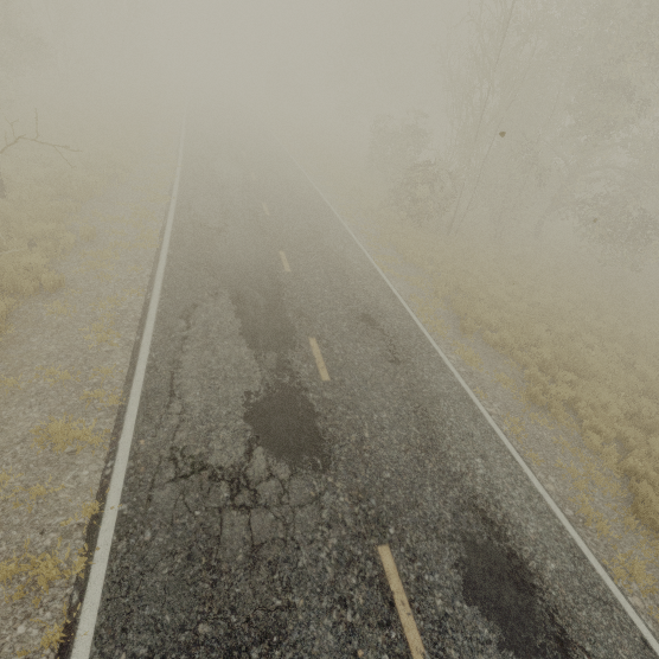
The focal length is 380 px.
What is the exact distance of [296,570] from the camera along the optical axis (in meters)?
4.96

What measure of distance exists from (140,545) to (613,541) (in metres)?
7.83

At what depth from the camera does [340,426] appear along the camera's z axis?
7.17 meters

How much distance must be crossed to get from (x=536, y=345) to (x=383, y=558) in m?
9.58

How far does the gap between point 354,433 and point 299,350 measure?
8.34 ft

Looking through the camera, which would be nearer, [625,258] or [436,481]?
[436,481]

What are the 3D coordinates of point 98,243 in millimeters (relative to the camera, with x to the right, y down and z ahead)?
(-6806, -2541, 11393)

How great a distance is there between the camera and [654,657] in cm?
510

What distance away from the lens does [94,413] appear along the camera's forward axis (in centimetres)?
657

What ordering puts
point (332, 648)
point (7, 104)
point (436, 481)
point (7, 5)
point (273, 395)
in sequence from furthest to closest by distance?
1. point (7, 104)
2. point (7, 5)
3. point (273, 395)
4. point (436, 481)
5. point (332, 648)

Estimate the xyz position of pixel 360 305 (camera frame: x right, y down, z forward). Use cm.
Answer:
(95, -73, 1133)

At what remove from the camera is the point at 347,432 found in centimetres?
708

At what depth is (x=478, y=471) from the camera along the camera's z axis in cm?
707

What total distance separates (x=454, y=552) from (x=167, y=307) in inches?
308

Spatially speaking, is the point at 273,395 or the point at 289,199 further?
the point at 289,199

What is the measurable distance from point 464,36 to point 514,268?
3448 centimetres

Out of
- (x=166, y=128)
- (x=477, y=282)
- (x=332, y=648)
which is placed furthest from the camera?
(x=166, y=128)

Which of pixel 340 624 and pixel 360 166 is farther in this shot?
pixel 360 166

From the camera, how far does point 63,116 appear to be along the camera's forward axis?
21.4 metres

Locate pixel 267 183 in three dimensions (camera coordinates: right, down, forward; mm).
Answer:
(-3209, -7597, 19814)

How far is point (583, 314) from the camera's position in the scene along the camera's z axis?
48.8 ft

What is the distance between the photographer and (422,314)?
39.2 feet
